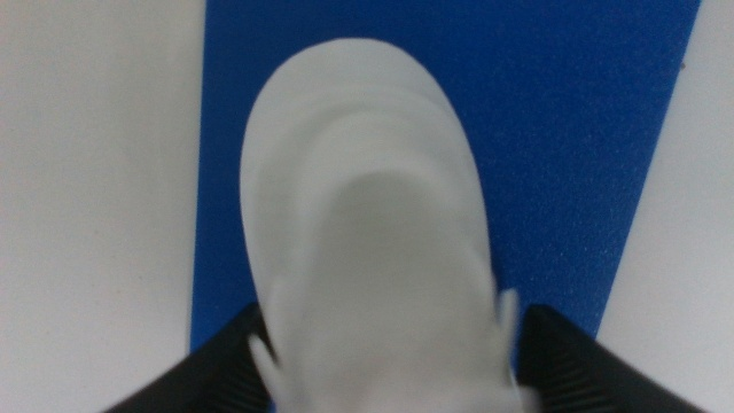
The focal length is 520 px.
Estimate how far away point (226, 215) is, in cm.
14.4
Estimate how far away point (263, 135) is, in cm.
13.3
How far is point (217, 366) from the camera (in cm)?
8.7
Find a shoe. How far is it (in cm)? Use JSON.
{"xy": [367, 231], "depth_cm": 12.3}
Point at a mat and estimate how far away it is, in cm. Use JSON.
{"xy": [574, 115], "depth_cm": 13.1}
